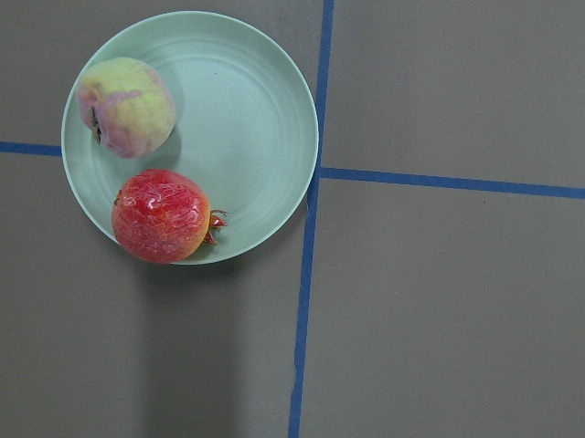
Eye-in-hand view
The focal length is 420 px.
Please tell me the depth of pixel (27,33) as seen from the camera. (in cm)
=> 41 cm
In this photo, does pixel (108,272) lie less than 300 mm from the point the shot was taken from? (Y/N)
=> N
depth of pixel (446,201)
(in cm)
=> 41 cm
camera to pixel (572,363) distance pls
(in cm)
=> 40 cm
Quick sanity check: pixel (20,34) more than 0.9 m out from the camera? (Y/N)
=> N
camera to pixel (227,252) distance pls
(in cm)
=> 38 cm
